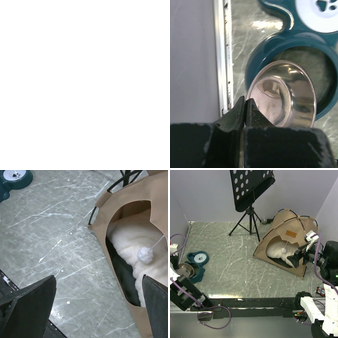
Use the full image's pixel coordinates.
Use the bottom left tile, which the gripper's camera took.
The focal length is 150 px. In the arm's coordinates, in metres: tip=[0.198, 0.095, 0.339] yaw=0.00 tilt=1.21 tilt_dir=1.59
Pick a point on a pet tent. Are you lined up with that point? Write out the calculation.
Pet tent: pixel (162, 189)
Going straight down, the gripper lands at: (108, 301)
Gap right in the picture ≈ 0.104 m
Gap up in the picture ≈ 0.173 m
Picture right, in the arm's axes = (cos(yaw), sin(yaw)) = (cos(0.00), sin(0.00)) = (1.000, 0.000)
Picture up, in the arm's axes = (-sin(yaw), cos(yaw)) = (0.000, 1.000)
Move = gap right * picture right + gap up * picture up = 0.104 * (1.000, 0.000) + 0.173 * (0.000, 1.000) = (0.104, 0.173) m
Goal = tip + move = (0.198, 0.095) + (0.104, 0.173) = (0.302, 0.268) m
Distance to move = sqrt(0.104^2 + 0.173^2) = 0.202 m
Lined up (within 0.02 m)? 0.202 >= 0.02, so no
